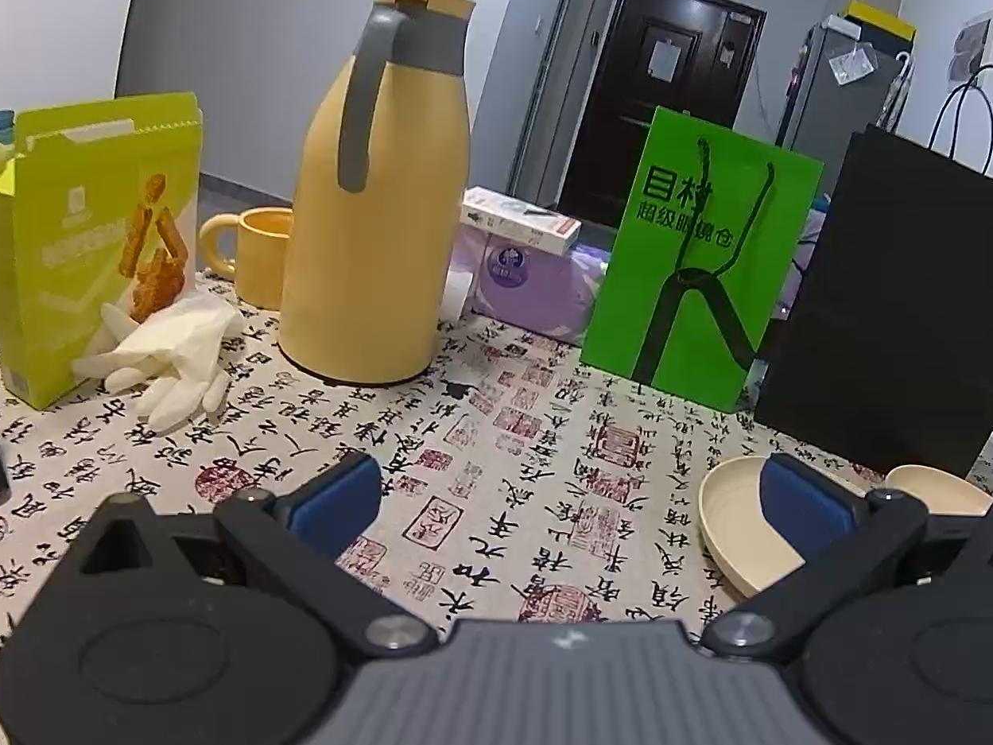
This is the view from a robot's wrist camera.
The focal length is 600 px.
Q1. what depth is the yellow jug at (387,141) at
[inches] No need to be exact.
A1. Approximately 16in.

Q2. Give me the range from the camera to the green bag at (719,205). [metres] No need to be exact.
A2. It's about 0.56m away.

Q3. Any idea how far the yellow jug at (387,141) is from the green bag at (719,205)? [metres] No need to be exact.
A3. roughly 0.32m

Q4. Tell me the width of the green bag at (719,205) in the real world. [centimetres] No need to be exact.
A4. 17cm

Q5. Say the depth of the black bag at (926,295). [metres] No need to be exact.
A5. 0.52m, roughly.

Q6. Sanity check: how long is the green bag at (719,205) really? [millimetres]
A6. I'd guess 271mm.

